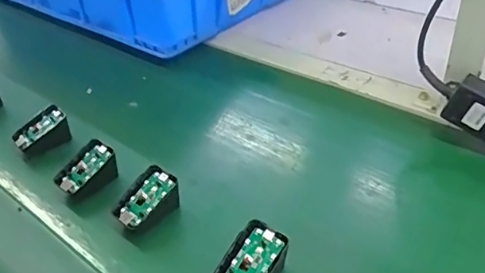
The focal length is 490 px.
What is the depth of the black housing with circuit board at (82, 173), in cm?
55.0
